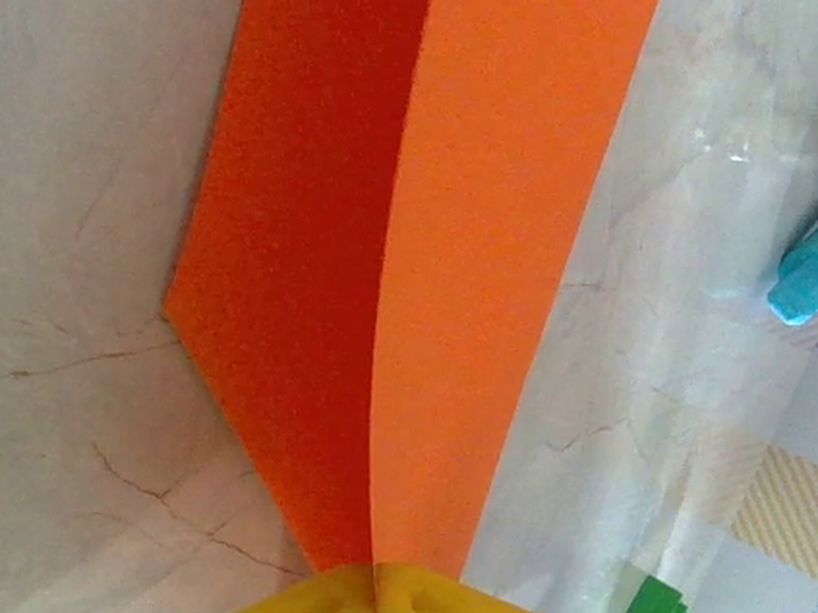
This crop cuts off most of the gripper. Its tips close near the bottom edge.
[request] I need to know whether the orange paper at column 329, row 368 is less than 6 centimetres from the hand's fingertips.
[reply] yes
